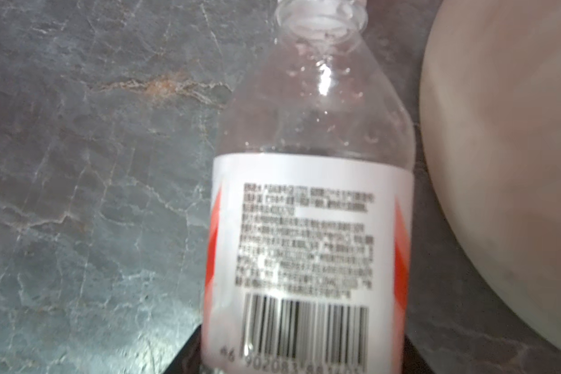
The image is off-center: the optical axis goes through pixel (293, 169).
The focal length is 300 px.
**In centimetres, what is the displacement from the camera's optical center to the label? Use the axes x right, y up, z backward.**
(0.4, -1.1, -7.0)

**quick one: x, y, z of the barcode from the camera in centimetres? axes x right, y up, z backward.**
(0.3, -3.4, -6.7)

**What is the camera-relative position of the bottle, in centimetres, with the axes x right, y up, z backward?**
(0.5, -0.3, -7.2)

